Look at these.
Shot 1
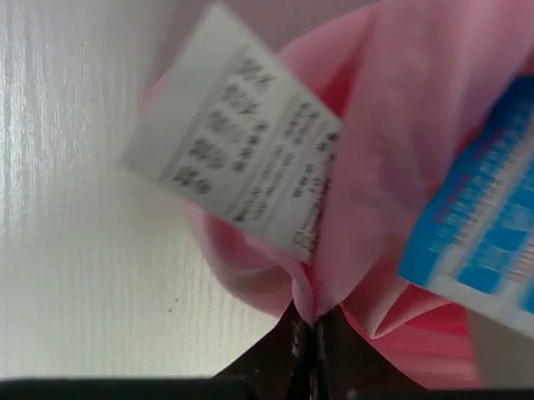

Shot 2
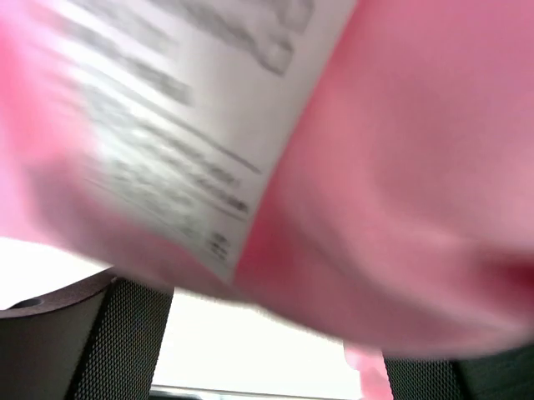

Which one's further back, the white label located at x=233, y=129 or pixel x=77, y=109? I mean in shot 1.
pixel x=77, y=109
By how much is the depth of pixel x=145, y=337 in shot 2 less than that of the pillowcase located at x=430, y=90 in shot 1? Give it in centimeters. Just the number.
3.4
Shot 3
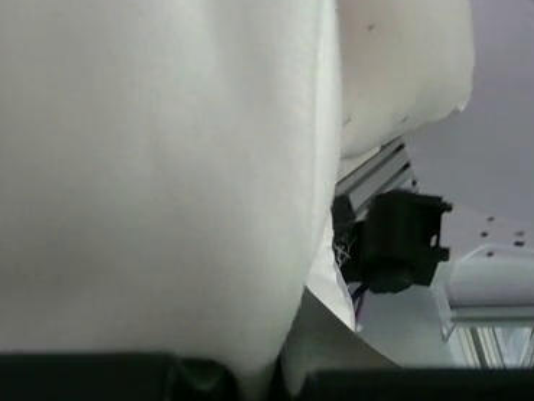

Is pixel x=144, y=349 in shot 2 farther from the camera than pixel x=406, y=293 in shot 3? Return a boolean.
false
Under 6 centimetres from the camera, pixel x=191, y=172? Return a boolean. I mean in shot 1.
false
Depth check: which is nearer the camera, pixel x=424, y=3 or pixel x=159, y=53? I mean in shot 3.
pixel x=159, y=53
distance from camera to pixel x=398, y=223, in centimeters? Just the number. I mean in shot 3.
51.4
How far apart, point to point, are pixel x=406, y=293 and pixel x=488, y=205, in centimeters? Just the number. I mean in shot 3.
17.7
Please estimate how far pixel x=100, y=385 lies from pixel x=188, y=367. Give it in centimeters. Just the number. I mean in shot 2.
24.9
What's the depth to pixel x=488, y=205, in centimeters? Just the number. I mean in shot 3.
81.2
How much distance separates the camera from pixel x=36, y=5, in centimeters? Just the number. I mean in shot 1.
15.0
